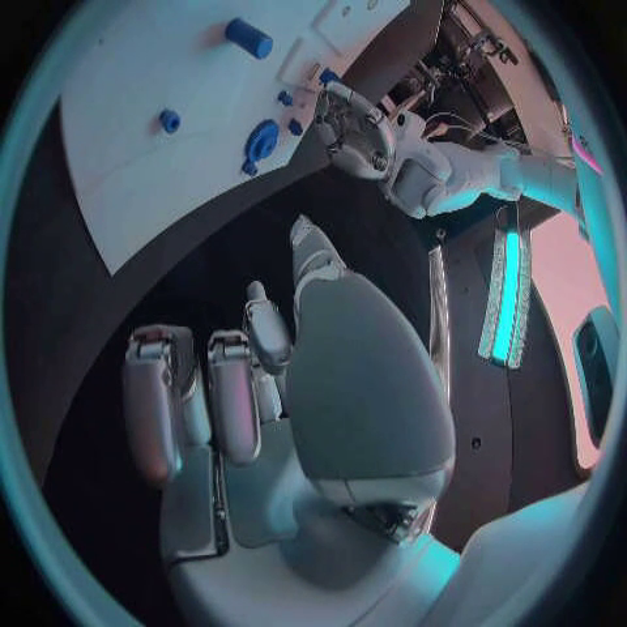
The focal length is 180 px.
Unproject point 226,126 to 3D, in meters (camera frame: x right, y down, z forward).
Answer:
(-0.094, -0.170, 0.144)

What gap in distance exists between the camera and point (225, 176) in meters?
0.22

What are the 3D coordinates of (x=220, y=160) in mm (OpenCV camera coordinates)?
(-117, -161, 181)

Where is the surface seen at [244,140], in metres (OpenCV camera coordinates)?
(-0.089, -0.193, 0.191)

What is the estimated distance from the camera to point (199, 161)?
151 mm

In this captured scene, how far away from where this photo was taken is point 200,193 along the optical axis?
199 mm

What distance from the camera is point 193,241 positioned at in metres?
0.28

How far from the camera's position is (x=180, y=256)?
270 mm

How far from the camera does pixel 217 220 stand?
1.017 feet

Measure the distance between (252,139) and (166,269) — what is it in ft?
0.74

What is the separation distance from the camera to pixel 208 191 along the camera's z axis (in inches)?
8.27

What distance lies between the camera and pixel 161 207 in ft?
0.48

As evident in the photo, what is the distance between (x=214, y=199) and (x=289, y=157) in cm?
20.5

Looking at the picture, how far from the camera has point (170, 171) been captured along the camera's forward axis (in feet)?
0.41

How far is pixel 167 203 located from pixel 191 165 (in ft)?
0.15
